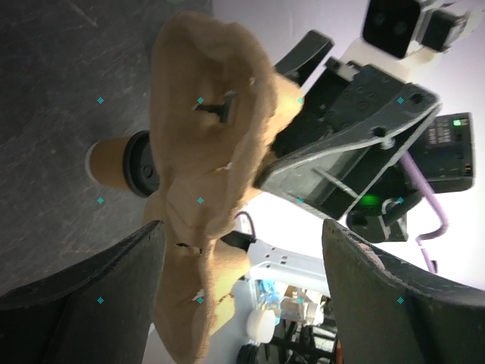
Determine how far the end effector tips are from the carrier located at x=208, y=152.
~68 mm
